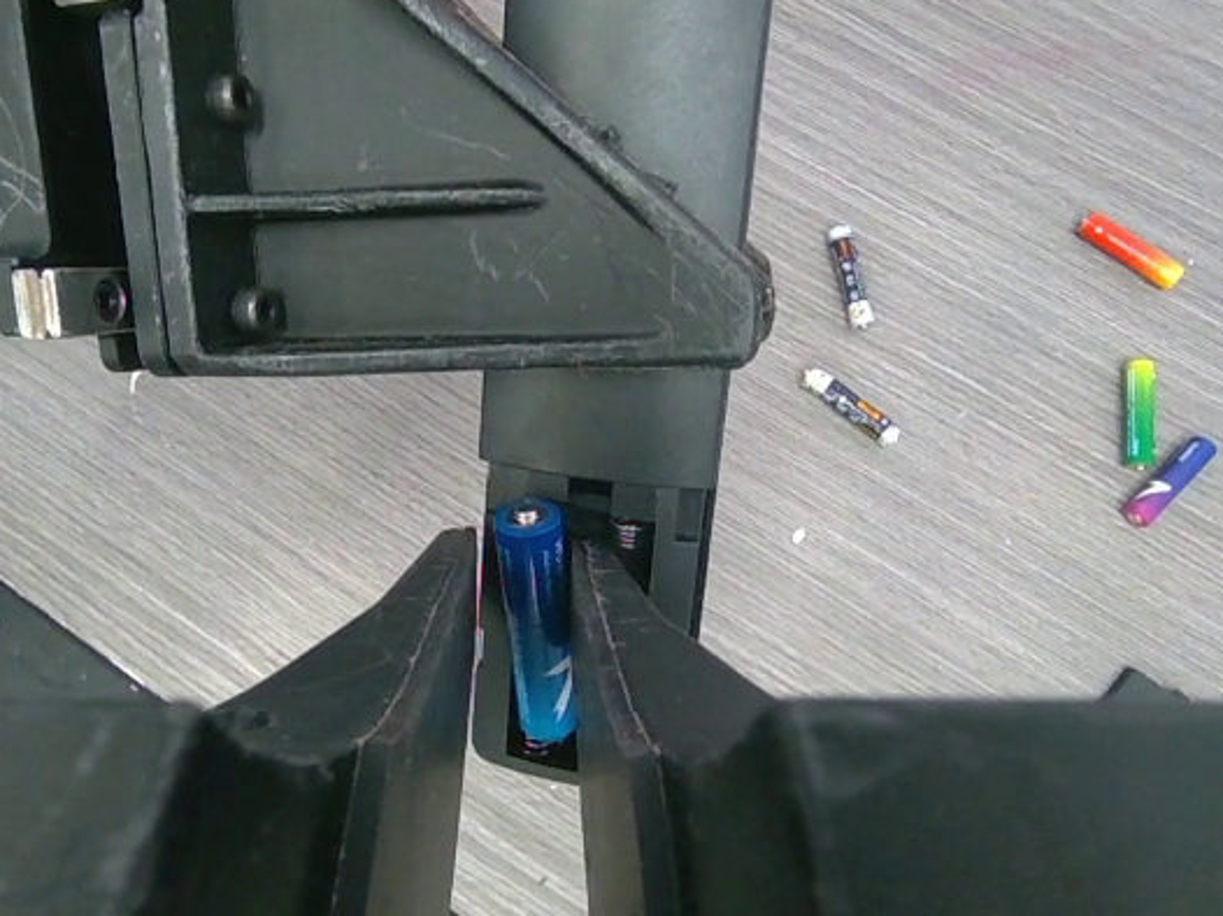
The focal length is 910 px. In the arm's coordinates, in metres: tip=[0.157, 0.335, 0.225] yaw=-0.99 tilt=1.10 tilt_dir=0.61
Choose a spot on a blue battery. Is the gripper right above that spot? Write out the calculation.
Blue battery: at (528, 526)
Going straight down, the gripper lands at: (518, 560)
Offset right in the image ~ 0.002 m
Offset up in the image ~ 0.003 m
Image right, in the arm's axes = (cos(yaw), sin(yaw)) = (cos(-0.99), sin(-0.99)) = (0.549, -0.836)
Image up, in the arm's axes = (-sin(yaw), cos(yaw)) = (0.836, 0.549)
Move = offset right * image right + offset up * image up = 0.002 * (0.549, -0.836) + 0.003 * (0.836, 0.549) = (0.004, 0.000) m
Goal = tip + move = (0.157, 0.335) + (0.004, 0.000) = (0.161, 0.335) m
Length of the move = sqrt(0.004**2 + 0.000**2) = 0.004 m
Lined up (within 0.02 m)? 0.004 < 0.02, so yes
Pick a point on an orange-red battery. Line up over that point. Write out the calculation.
Orange-red battery: at (1107, 235)
Going straight down, the gripper lands at: (518, 560)
Offset right in the image ~ 0.223 m
Offset up in the image ~ 0.152 m
Image right, in the arm's axes = (cos(yaw), sin(yaw)) = (cos(-0.99), sin(-0.99)) = (0.549, -0.836)
Image up, in the arm's axes = (-sin(yaw), cos(yaw)) = (0.836, 0.549)
Move = offset right * image right + offset up * image up = 0.223 * (0.549, -0.836) + 0.152 * (0.836, 0.549) = (0.249, -0.103) m
Goal = tip + move = (0.157, 0.335) + (0.249, -0.103) = (0.406, 0.232) m
Length of the move = sqrt(0.249**2 + (-0.103)**2) = 0.269 m
Lined up already (within 0.02 m)? 0.269 >= 0.02, so no
